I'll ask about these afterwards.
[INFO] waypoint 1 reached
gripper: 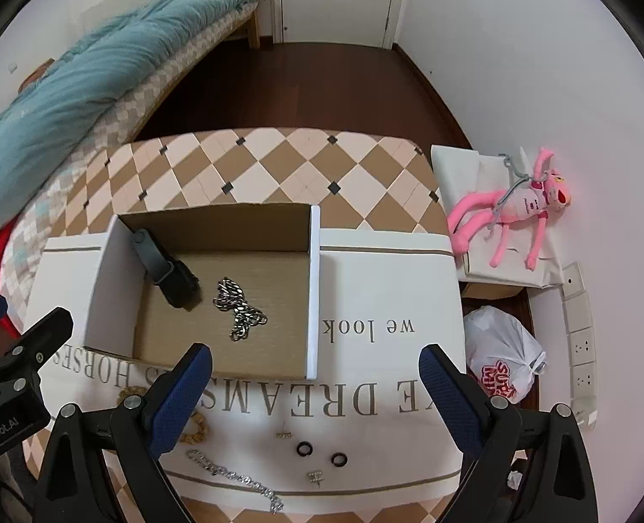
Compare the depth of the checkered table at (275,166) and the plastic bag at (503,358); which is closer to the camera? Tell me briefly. The checkered table is closer.
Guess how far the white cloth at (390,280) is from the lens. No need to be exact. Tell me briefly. Close to 242 mm.
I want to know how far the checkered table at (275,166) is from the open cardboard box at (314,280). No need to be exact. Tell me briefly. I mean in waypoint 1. Around 191 mm.
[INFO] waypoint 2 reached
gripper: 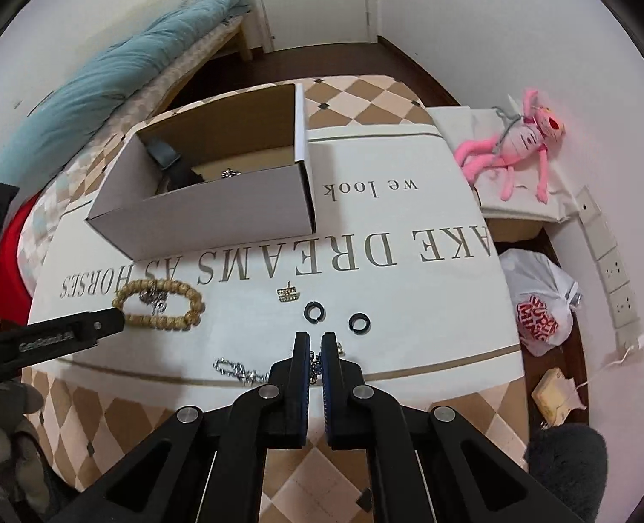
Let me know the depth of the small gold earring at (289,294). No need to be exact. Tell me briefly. I'd estimate 177 mm.
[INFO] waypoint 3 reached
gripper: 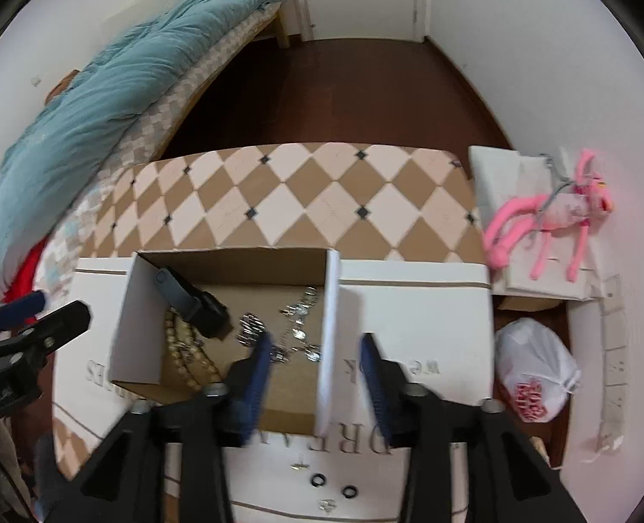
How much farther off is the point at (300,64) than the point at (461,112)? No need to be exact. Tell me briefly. It's 306 mm deeper.
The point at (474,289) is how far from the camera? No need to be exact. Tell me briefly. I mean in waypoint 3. 222 mm, roughly.
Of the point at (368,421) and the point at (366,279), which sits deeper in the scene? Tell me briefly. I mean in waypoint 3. The point at (366,279) is more distant.
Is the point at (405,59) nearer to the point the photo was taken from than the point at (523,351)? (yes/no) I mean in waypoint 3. no
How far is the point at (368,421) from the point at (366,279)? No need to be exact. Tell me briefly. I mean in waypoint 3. Roughly 127 mm in a straight line.
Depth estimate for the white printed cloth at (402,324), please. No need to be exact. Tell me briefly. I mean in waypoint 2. Estimated at 162 mm.
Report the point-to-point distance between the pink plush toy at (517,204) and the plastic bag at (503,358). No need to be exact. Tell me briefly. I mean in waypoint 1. It comes to 395 mm.
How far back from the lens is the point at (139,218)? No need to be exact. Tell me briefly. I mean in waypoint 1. The depth is 185 mm.
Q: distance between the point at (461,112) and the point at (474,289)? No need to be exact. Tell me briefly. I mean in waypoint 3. It's about 1211 mm.
